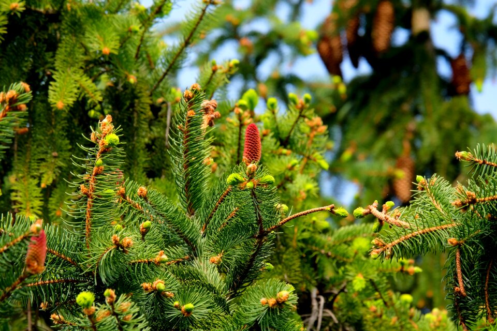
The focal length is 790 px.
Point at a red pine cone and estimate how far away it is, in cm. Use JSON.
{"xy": [36, 254], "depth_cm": 78.6}
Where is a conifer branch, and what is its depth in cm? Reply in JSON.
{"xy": [412, 236], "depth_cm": 94.5}
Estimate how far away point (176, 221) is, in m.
0.94
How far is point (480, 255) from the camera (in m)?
0.93
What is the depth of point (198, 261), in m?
0.96
